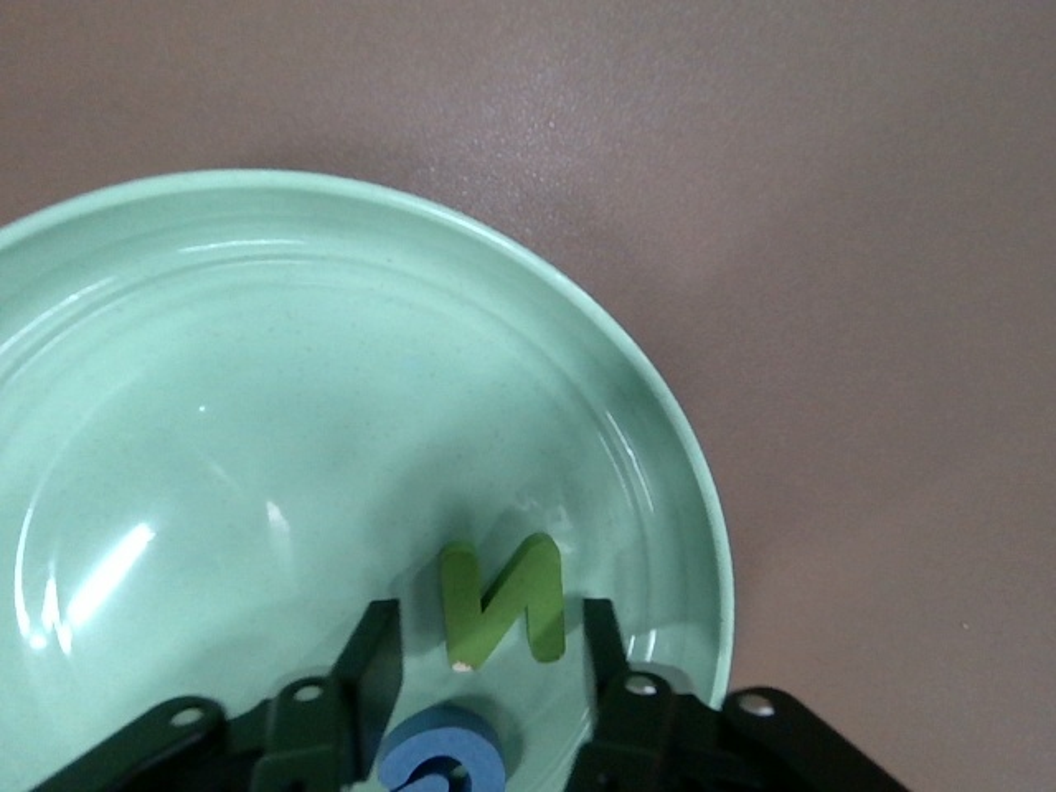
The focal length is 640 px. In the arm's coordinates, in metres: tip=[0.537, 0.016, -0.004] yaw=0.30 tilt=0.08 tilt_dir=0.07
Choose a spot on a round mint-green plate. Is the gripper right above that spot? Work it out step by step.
Round mint-green plate: at (299, 413)
Going straight down, the gripper lands at: (490, 631)
Gap right in the picture ≈ -0.041 m
Gap up in the picture ≈ 0.059 m
Picture right, in the arm's axes = (cos(yaw), sin(yaw)) = (cos(0.30), sin(0.30)) = (0.955, 0.296)
Picture up, in the arm's axes = (-sin(yaw), cos(yaw)) = (-0.296, 0.955)
Move = gap right × picture right + gap up × picture up = -0.041 × (0.955, 0.296) + 0.059 × (-0.296, 0.955) = (-0.057, 0.044) m
Target = tip + move = (0.537, 0.016) + (-0.057, 0.044) = (0.480, 0.060) m
Distance to move = √((-0.057)² + 0.044²) = 0.072 m
Lined up (within 0.02 m)? 0.072 ≥ 0.02, so no
